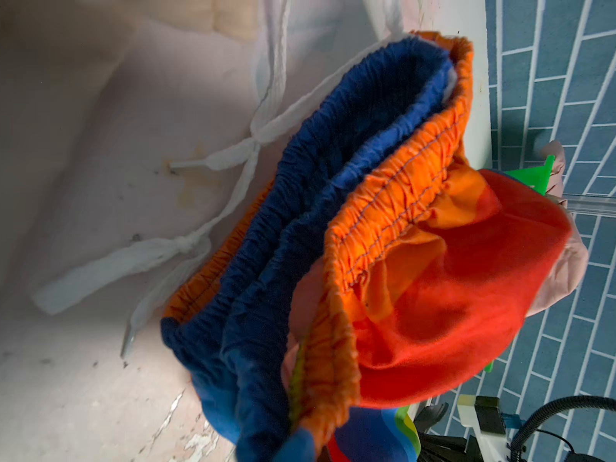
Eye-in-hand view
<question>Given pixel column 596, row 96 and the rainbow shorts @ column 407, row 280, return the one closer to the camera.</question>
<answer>the rainbow shorts @ column 407, row 280</answer>
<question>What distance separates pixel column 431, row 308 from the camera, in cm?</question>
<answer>11.7 cm</answer>
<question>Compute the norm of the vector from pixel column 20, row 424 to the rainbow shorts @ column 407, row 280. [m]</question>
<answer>0.144 m</answer>
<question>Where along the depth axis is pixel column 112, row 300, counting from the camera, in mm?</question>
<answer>83 mm</answer>
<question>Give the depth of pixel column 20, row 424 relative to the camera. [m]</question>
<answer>0.068 m</answer>
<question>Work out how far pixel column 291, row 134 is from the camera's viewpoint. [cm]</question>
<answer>13.5 cm</answer>
